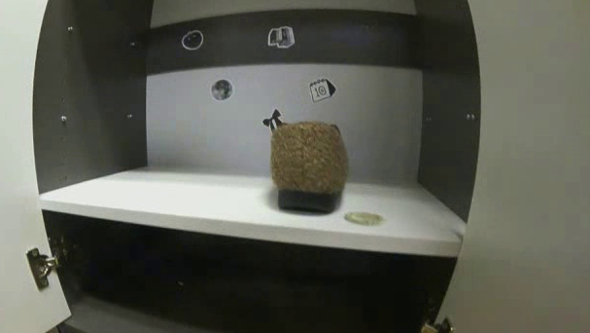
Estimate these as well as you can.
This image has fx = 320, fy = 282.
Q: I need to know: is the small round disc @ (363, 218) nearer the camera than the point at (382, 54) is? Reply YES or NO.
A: YES
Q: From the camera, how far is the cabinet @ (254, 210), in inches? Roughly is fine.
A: approx. 11 inches
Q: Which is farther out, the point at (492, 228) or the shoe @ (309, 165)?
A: the shoe @ (309, 165)
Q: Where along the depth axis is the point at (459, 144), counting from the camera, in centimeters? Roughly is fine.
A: approx. 30 centimeters
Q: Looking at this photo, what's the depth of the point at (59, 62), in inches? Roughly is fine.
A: approx. 12 inches
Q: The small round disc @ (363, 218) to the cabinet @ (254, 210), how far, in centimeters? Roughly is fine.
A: approx. 10 centimeters
